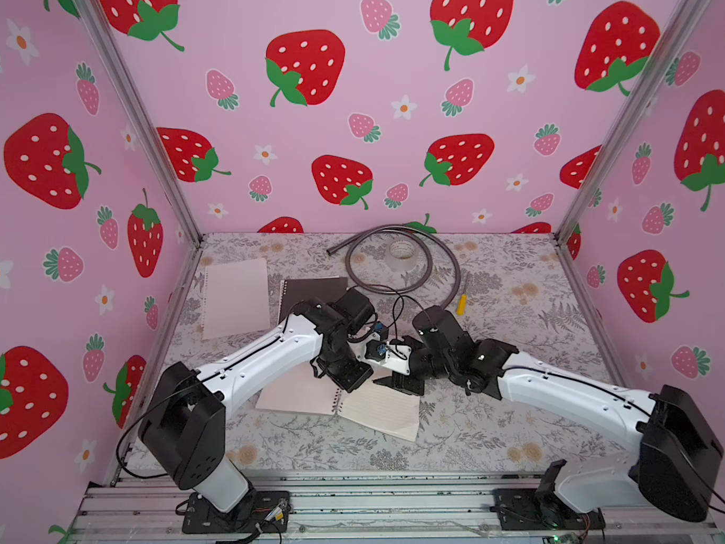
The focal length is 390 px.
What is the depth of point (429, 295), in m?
1.098
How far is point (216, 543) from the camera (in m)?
0.725
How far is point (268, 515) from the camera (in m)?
0.728
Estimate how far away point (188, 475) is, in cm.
44.4
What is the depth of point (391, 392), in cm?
72.3
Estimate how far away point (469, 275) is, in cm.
114.1
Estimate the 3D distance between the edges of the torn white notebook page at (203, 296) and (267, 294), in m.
0.180
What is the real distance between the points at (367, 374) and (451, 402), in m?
0.293
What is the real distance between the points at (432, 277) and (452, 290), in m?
0.072
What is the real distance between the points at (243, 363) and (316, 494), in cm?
44.8
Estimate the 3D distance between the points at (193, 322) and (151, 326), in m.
0.107
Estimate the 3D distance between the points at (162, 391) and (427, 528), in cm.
58.7
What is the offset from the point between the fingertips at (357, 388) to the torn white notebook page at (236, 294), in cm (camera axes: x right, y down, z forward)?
-34.7, -18.0, 28.5
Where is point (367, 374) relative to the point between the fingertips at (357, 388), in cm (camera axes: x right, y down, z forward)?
1.9, -5.4, -9.1
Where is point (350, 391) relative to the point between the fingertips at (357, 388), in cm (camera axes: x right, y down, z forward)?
-1.3, -2.7, -10.5
